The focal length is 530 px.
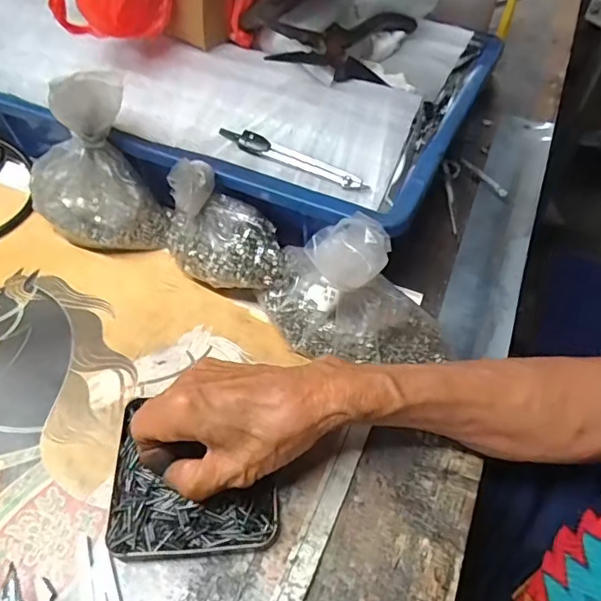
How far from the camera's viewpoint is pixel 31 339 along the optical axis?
387mm

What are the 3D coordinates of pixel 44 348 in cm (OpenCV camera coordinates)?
(-18.5, 3.5, 38.1)

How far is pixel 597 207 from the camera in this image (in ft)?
4.569

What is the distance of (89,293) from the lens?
0.411 metres

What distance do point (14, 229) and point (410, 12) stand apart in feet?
1.257

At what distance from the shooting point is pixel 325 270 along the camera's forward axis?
29.9cm

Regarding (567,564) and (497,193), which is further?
(497,193)

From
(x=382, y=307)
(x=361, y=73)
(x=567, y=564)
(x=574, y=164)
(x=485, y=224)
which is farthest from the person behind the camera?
(x=574, y=164)

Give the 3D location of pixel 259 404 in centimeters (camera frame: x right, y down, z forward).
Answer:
(-2.1, 5.3, 26.8)

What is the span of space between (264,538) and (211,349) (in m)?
0.138

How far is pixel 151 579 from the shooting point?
0.289 meters

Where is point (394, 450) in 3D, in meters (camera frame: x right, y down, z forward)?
(0.059, 0.094, 0.331)

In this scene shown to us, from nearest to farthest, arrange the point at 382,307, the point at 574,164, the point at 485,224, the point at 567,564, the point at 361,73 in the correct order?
the point at 567,564, the point at 382,307, the point at 361,73, the point at 485,224, the point at 574,164

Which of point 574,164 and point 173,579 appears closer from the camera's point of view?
point 173,579

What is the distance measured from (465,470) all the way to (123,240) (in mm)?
304

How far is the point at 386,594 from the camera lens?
283 mm

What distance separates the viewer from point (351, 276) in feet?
0.960

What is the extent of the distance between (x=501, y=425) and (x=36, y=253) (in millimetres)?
374

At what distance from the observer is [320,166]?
37.8 centimetres

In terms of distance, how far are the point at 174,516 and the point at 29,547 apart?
0.084 metres

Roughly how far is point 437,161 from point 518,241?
0.106m

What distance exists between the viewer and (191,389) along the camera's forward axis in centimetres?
26.9

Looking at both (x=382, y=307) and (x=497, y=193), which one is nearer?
(x=382, y=307)
